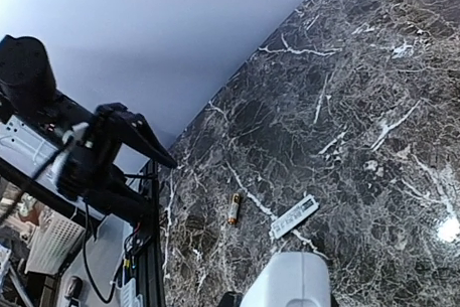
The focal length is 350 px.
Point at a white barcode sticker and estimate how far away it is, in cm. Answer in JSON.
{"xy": [306, 206], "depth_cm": 35.3}
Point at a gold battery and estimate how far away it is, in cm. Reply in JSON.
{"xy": [233, 212], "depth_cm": 43.9}
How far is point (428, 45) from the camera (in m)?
0.364
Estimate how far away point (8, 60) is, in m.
0.254
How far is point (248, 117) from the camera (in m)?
0.576
